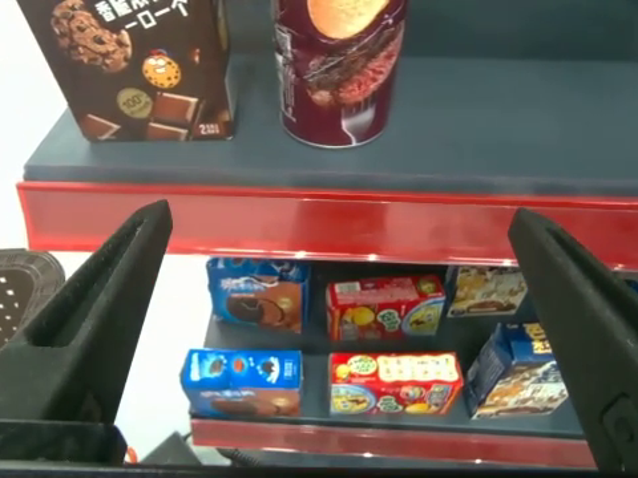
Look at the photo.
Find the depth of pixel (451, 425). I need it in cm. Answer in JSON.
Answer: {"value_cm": 54.5}
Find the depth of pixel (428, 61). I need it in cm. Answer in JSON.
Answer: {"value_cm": 32.4}
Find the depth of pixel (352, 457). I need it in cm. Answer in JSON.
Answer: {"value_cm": 57.8}
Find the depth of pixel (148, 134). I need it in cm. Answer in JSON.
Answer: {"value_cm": 24.7}
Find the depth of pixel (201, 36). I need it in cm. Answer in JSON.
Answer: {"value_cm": 20.7}
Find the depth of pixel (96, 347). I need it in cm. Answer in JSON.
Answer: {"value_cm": 8.1}
